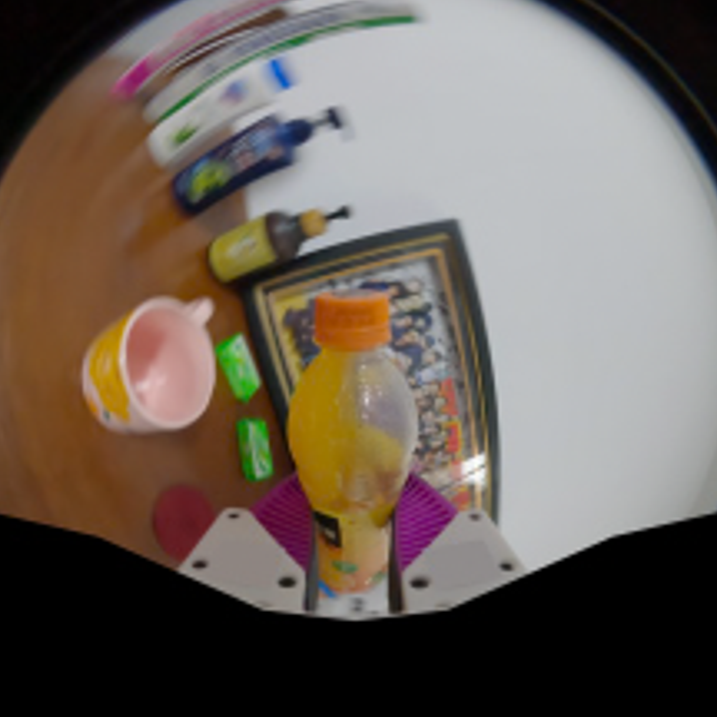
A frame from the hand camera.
From where the picture was taken, the table located at (549, 154) is about 37.0 cm away.
From the look of it, point (340, 170) is 44.9 cm from the camera.
Point (413, 151) lies at roughly 42.2 cm from the camera.
Point (542, 333) is at a depth of 45.0 cm.
The actual distance between the table located at (549, 154) and point (473, 157) is close to 19.1 cm.
From the look of it, point (297, 237) is 34.2 cm from the camera.
